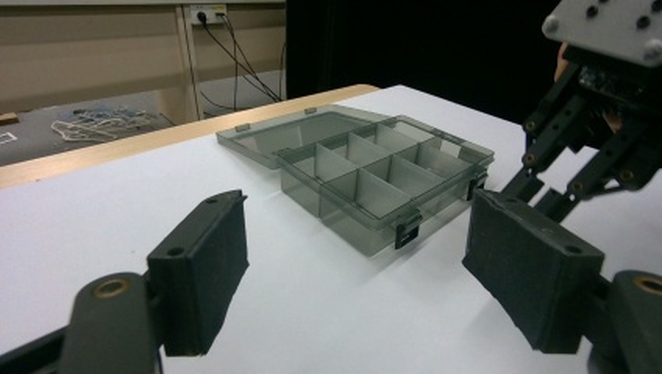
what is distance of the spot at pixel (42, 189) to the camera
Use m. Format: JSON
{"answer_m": 0.323}
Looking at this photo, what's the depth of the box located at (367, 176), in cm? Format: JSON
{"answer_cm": 31.0}
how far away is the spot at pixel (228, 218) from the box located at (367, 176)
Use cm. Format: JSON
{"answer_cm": 23.4}
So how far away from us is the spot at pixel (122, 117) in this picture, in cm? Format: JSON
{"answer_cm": 196.8}
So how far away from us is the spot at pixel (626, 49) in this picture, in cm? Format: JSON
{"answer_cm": 15.4}
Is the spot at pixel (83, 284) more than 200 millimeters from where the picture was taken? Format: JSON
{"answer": true}
